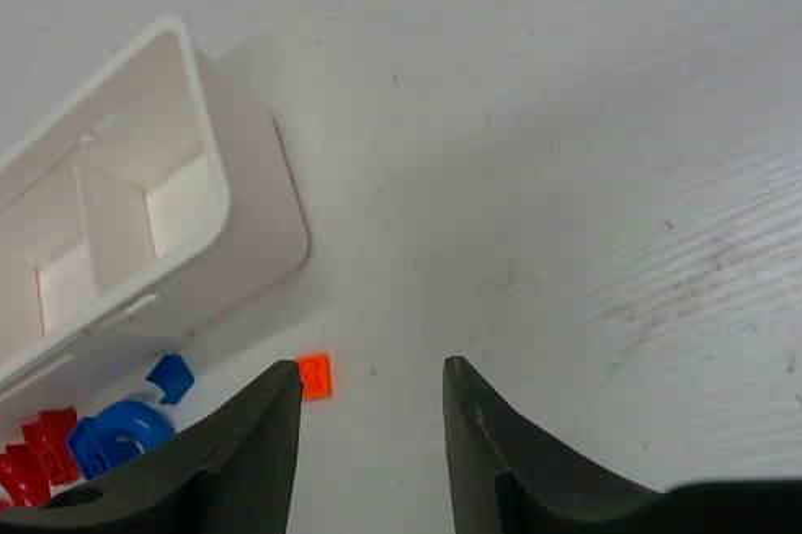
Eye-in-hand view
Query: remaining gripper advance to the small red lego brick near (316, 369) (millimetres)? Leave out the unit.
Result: 56
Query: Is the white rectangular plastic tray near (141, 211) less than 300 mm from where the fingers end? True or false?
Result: True
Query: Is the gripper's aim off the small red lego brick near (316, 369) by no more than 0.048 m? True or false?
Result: False
